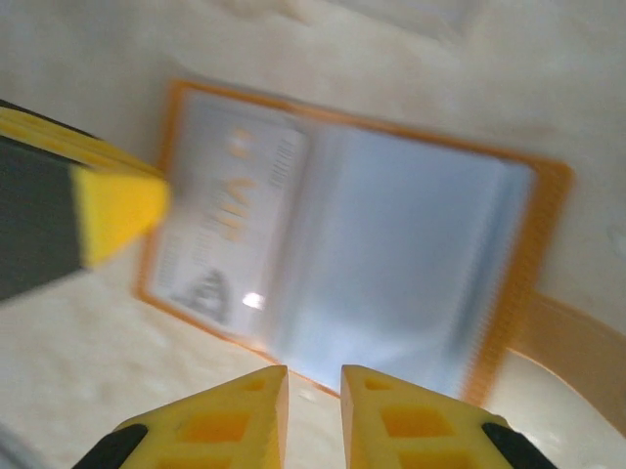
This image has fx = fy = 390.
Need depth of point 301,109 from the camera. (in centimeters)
15.3 cm

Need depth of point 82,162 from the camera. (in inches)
4.8 in

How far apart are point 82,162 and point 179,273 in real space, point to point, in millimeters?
66 mm

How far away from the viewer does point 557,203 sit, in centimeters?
11.9 cm

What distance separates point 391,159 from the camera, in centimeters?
13.2 cm

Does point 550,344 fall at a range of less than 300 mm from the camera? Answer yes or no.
yes

